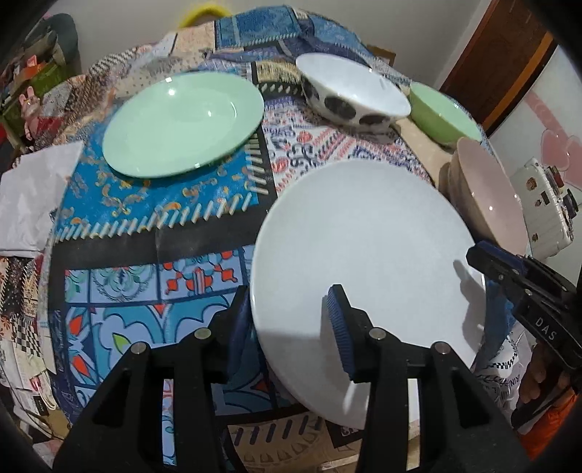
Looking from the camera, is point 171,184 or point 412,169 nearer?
point 171,184

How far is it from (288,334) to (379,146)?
199 mm

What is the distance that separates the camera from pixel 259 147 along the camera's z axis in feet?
0.594

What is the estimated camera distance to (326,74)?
0.232 m

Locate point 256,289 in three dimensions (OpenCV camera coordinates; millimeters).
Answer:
(-18, 27, 107)

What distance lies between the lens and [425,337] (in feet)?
0.406

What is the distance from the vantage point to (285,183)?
16.9cm

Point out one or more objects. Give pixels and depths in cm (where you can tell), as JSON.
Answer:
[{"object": "patchwork tablecloth", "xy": [152, 262], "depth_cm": 14.0}, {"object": "round white plate", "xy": [367, 232], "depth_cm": 15.1}, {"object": "mint-green plate", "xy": [183, 124], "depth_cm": 19.5}, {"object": "light green bowl", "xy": [441, 113]}]

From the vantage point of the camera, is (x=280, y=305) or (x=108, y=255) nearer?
(x=280, y=305)

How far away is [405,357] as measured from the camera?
0.061 m

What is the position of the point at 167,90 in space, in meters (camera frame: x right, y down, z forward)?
(-0.159, -0.185, 0.207)

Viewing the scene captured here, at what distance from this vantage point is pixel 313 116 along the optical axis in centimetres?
21.2

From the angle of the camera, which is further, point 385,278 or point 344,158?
point 344,158

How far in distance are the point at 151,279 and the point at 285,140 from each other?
0.156 metres

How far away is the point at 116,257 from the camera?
0.134 m

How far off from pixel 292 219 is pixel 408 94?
0.336m

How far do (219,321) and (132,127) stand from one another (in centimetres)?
23.5

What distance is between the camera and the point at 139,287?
131 mm
